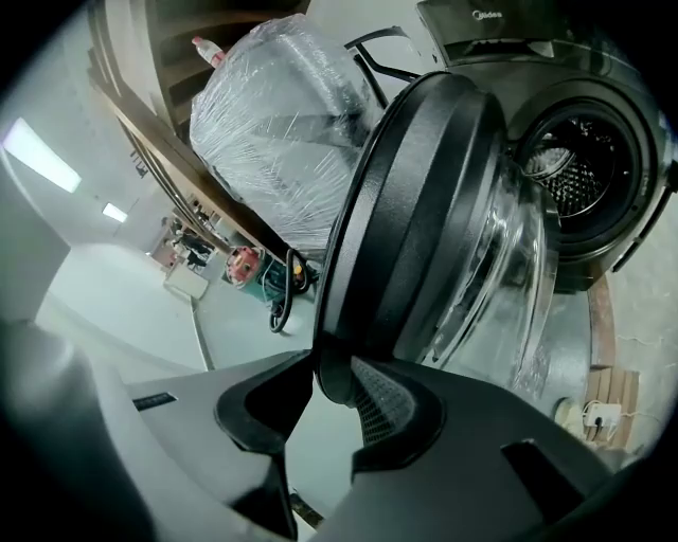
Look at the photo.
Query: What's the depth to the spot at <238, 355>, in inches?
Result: About 43.6 inches
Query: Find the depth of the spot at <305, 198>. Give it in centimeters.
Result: About 53.6 centimeters
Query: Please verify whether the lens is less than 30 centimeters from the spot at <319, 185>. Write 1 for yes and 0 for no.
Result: 0
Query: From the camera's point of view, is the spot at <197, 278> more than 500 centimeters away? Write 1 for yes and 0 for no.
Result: 0
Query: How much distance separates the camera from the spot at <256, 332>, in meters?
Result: About 1.136 meters
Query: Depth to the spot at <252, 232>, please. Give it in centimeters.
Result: About 108.7 centimeters
